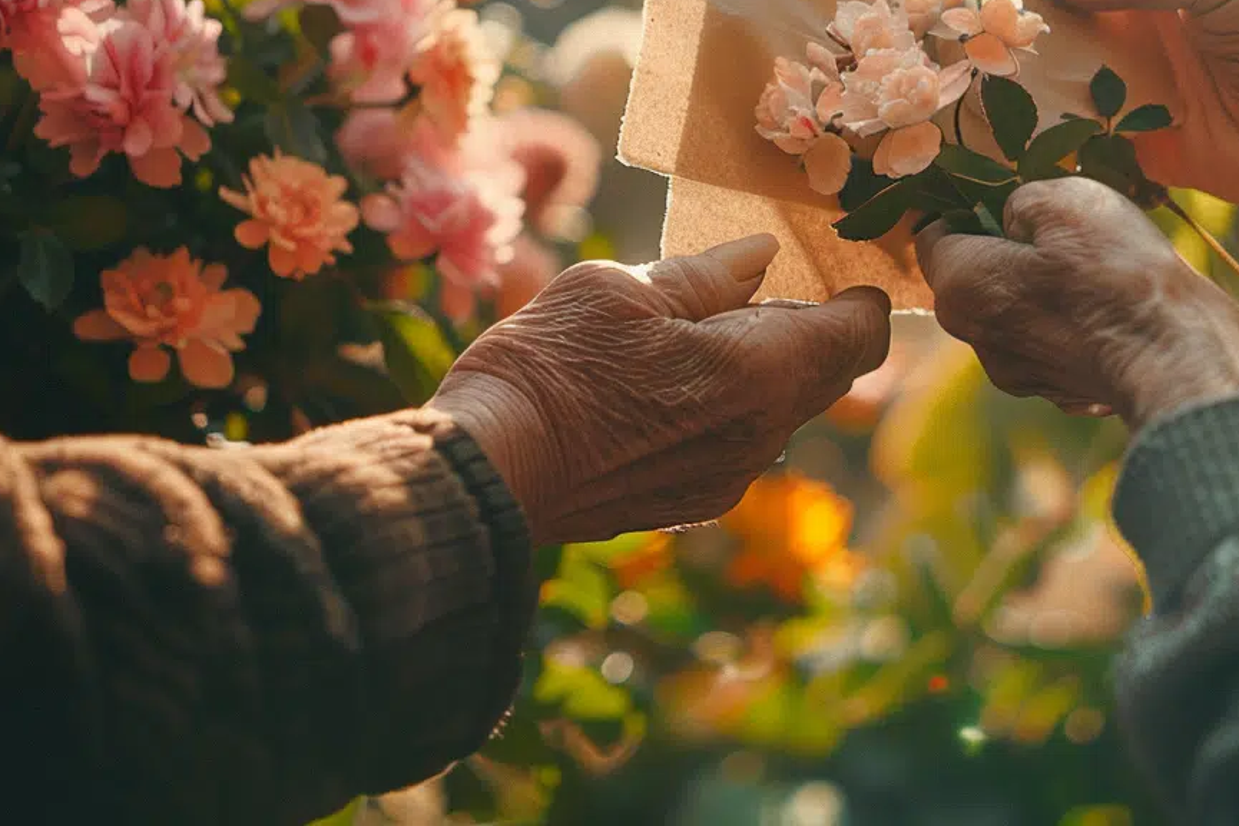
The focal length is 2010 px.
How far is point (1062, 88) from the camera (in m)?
0.90
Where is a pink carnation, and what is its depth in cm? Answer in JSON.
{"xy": [139, 88], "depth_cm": 77.6}
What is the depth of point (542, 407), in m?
0.79
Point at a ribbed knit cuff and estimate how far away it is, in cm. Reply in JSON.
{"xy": [418, 581], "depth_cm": 66.7}
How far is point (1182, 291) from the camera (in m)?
0.76
